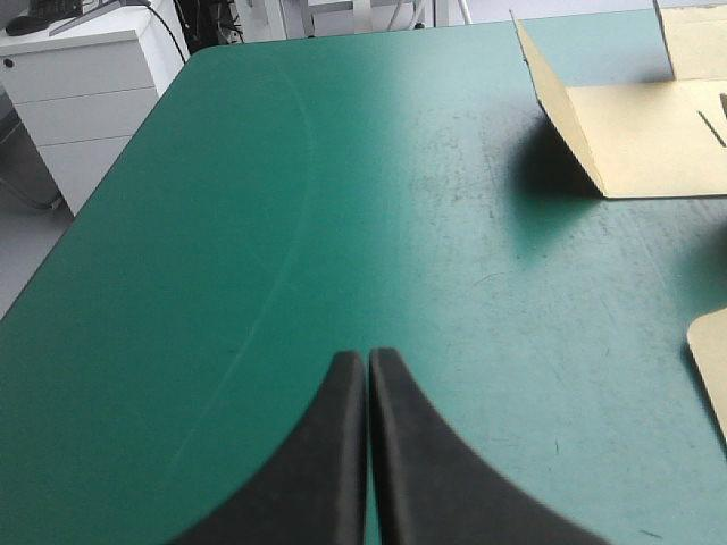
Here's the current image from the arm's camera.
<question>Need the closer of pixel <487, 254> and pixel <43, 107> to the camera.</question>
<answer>Pixel <487, 254>.</answer>
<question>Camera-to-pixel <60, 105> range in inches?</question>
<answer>64.3 in.</answer>
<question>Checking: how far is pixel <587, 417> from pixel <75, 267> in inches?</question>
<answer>14.4 in.</answer>
